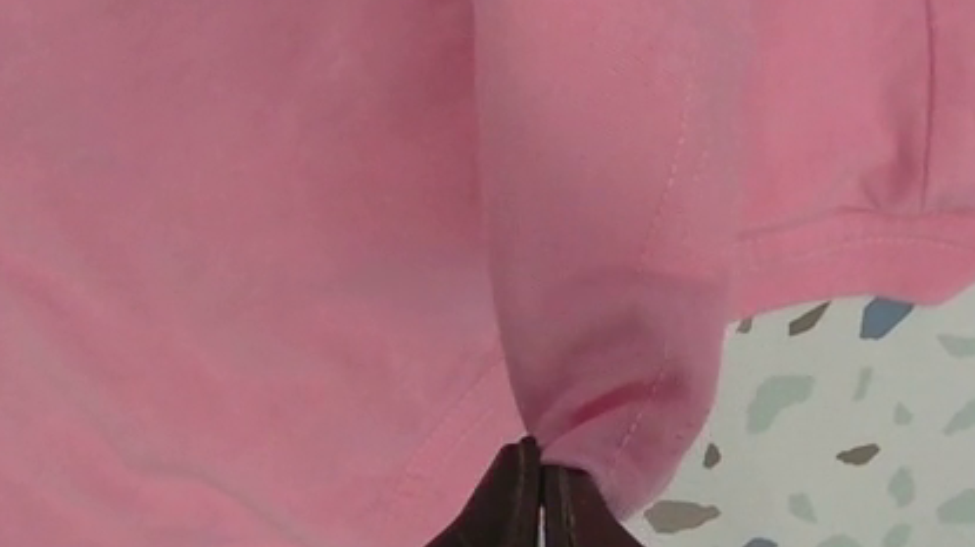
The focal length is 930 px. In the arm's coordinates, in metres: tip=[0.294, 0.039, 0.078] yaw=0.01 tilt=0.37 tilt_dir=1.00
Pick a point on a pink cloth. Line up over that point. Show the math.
Pink cloth: pixel (236, 116)
Spot straight below the gripper: (476, 264)
Offset right in the picture ≈ -0.046 m
Offset up in the picture ≈ 0.038 m
Picture right, in the arm's axes = (cos(yaw), sin(yaw)) = (cos(0.01), sin(0.01)) = (1.000, 0.010)
Picture up, in the arm's axes = (-sin(yaw), cos(yaw)) = (-0.010, 1.000)
Move = offset right × picture right + offset up × picture up = -0.046 × (1.000, 0.010) + 0.038 × (-0.010, 1.000) = (-0.046, 0.038) m
New position = tip + move = (0.294, 0.039) + (-0.046, 0.038) = (0.248, 0.077) m
Length of the move = √((-0.046)² + 0.038²) = 0.060 m
Lined up already (within 0.02 m)? 0.060 ≥ 0.02, so no
